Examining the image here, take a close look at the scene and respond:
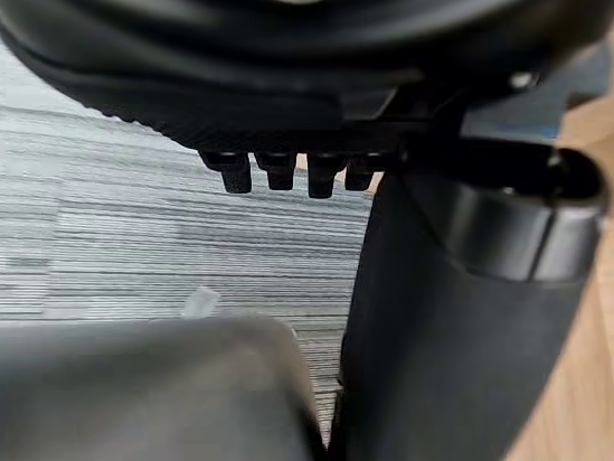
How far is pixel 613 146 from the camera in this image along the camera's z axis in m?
0.377

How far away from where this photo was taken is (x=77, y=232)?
463 millimetres

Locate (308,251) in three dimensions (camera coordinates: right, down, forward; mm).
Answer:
(2, 35, 559)

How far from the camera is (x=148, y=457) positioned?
0.063m

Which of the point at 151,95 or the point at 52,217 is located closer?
the point at 151,95

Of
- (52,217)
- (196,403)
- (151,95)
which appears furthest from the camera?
(52,217)

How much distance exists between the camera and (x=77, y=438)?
0.060 m

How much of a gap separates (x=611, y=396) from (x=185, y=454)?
76.8cm

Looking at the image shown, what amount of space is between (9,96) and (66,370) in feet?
1.956

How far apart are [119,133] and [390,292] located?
1.863 ft

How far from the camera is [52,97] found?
0.496 meters

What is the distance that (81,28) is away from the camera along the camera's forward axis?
1.63 inches

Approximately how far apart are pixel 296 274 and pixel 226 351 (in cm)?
45.6

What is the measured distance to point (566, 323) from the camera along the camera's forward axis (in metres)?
0.046

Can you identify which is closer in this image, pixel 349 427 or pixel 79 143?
pixel 349 427

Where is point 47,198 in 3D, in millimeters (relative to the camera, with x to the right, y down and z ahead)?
(-358, -44, 463)

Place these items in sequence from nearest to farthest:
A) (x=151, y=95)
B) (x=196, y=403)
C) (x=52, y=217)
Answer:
(x=151, y=95) < (x=196, y=403) < (x=52, y=217)

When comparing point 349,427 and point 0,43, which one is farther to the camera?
point 0,43

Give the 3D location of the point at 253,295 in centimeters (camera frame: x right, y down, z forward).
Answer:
(-8.3, 10.2, 51.3)

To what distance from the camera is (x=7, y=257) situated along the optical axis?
1.416ft

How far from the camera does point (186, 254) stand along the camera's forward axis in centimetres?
49.9
